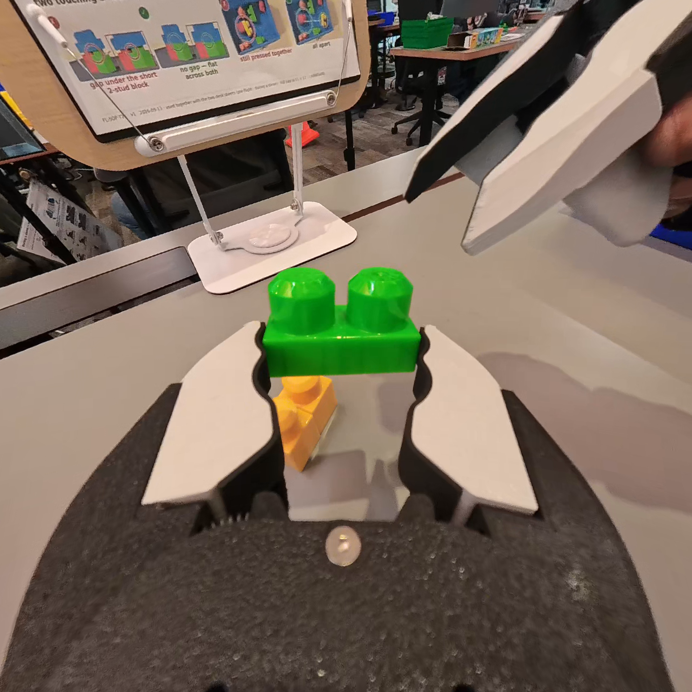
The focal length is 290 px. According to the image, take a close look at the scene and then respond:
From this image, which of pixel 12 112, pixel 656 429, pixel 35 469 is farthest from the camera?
pixel 12 112

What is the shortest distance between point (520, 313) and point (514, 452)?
0.909 feet

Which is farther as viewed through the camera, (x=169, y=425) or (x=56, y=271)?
(x=56, y=271)

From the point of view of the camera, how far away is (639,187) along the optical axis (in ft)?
0.316

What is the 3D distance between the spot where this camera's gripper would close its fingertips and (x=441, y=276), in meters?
0.248

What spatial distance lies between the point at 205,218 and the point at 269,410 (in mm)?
389

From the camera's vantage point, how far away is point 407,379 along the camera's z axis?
10.33 inches

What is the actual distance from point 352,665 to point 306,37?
0.444 metres

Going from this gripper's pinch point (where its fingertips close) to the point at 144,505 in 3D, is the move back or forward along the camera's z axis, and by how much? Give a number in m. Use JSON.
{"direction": "back", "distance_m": 0.086}

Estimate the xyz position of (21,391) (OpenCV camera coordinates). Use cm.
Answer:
(-32.6, 4.6, 29.2)

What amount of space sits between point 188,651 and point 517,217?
12.5 centimetres

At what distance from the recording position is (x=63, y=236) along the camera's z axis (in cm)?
120.6

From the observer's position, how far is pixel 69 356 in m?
0.317

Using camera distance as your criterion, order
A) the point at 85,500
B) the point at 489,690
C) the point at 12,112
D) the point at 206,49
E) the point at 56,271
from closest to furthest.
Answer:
the point at 489,690
the point at 85,500
the point at 206,49
the point at 56,271
the point at 12,112

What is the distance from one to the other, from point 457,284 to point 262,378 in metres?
0.300

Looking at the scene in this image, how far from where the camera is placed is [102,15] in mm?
221

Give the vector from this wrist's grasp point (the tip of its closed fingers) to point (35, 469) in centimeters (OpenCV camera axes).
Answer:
(-25.2, 11.0, 9.2)

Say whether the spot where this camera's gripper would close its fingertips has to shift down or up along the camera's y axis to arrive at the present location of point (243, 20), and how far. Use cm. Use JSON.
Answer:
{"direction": "up", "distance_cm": 28.9}

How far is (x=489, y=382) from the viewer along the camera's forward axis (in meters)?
0.092

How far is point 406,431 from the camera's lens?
0.075 meters

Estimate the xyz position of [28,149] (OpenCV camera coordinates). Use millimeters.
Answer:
(-804, -498, 736)

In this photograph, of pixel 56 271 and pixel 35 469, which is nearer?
pixel 35 469

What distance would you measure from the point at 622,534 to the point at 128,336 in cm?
46.1

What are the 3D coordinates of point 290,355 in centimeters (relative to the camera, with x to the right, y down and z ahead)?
(-2.2, 0.4, 11.7)

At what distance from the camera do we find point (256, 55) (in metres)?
0.281

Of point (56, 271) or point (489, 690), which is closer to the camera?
point (489, 690)

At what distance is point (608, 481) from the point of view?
0.643 ft
